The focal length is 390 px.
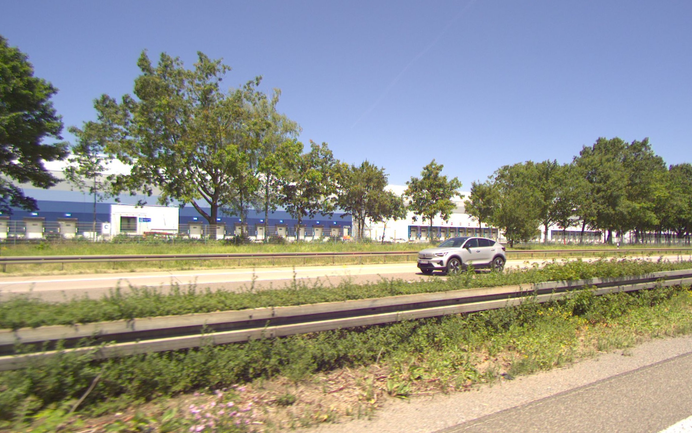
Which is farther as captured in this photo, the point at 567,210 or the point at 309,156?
the point at 567,210

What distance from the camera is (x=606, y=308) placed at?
22.2 feet

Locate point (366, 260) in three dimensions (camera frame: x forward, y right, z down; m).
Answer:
(25.03, 1.36, 2.74)

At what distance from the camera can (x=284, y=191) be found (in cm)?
4747

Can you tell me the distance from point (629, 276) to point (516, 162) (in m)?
76.8

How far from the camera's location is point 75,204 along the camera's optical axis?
77461 mm

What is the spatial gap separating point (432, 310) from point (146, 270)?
16.0 metres

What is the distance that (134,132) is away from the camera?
107 ft

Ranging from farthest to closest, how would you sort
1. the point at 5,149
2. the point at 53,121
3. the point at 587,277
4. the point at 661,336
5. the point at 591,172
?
1. the point at 591,172
2. the point at 5,149
3. the point at 53,121
4. the point at 587,277
5. the point at 661,336

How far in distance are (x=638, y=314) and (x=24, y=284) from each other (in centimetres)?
834

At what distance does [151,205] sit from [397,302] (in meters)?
78.8

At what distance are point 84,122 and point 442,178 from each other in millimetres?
36426

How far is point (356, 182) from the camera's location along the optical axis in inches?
1710

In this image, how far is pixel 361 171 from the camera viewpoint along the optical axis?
44.4 m

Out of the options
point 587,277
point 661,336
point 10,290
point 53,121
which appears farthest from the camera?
point 53,121

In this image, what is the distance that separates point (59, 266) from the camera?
1813 centimetres

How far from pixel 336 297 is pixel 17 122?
107 ft

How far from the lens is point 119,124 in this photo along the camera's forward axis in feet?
112

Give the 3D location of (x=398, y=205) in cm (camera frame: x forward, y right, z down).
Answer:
(4667, 634, -125)

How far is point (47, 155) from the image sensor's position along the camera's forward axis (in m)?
33.7

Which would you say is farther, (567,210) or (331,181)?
(567,210)

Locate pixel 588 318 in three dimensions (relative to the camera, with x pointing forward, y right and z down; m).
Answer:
(5.94, 3.82, 1.55)

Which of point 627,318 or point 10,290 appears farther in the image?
point 627,318
